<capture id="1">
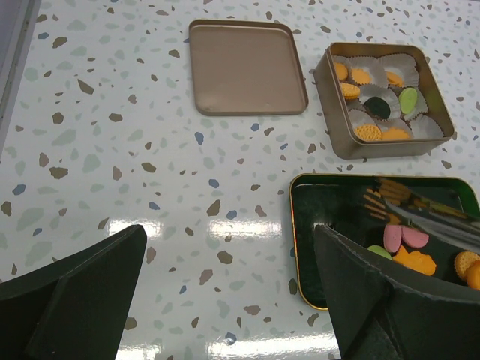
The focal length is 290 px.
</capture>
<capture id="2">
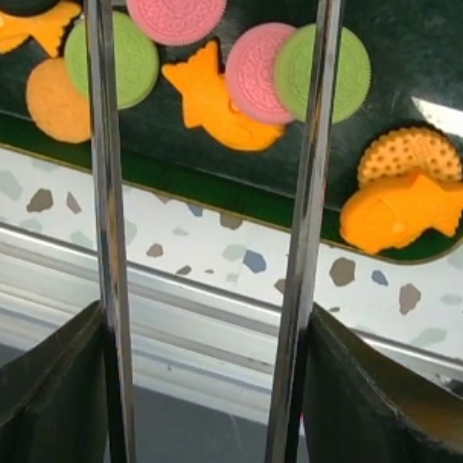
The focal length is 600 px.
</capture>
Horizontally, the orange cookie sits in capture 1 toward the right.
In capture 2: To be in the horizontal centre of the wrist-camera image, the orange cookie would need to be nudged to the right.
